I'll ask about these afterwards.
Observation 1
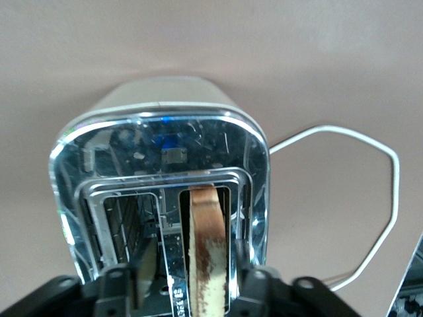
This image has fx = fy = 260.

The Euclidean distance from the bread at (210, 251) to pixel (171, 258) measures 6.1 cm.
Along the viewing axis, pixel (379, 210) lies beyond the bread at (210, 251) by 30.8 cm.
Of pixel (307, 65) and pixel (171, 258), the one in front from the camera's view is pixel (171, 258).
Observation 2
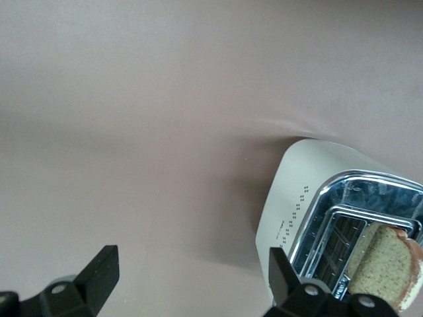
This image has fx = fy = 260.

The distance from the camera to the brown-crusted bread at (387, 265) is 29.7 cm.
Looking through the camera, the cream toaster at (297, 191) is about 34.7 cm away.
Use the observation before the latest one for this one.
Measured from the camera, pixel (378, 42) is 33.8 cm away.
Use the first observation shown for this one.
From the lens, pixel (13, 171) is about 33.4 cm away.
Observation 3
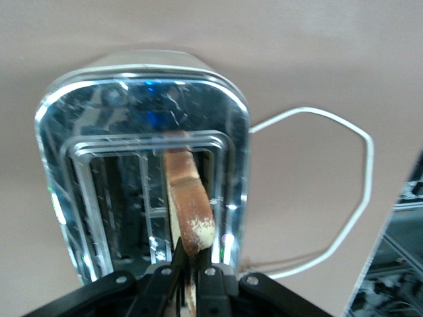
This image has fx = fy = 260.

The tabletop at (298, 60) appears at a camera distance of 35.7 cm.
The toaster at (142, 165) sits 18.7 cm from the camera.
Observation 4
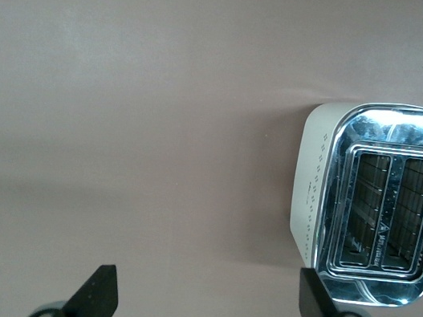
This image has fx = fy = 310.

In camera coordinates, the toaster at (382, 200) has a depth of 34.6 cm.
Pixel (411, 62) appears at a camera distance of 48.1 cm.
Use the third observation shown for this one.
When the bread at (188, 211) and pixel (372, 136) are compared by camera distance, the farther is pixel (372, 136).
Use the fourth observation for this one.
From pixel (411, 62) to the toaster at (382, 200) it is 27.5 cm.
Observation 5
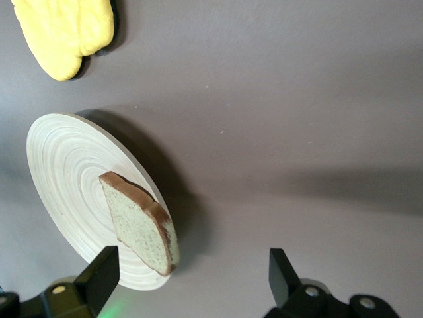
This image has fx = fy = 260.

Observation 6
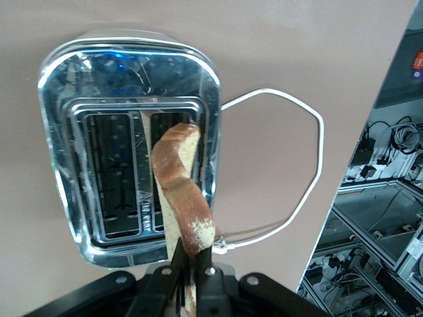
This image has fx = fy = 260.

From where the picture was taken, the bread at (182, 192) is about 14.0 cm away.
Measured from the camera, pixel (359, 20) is 43.9 cm away.
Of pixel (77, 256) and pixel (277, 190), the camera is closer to pixel (77, 256).
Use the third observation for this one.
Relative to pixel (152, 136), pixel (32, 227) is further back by 21.7 cm.
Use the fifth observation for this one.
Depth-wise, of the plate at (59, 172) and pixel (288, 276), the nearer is pixel (288, 276).
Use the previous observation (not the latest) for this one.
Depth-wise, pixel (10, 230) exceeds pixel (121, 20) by 45.3 cm.
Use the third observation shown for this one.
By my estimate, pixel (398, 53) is 38.2 cm from the camera.
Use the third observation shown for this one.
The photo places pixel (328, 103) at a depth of 39.7 cm.
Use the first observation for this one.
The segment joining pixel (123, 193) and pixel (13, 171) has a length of 26.2 cm.
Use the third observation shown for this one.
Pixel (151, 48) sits 31.5 cm from the camera.
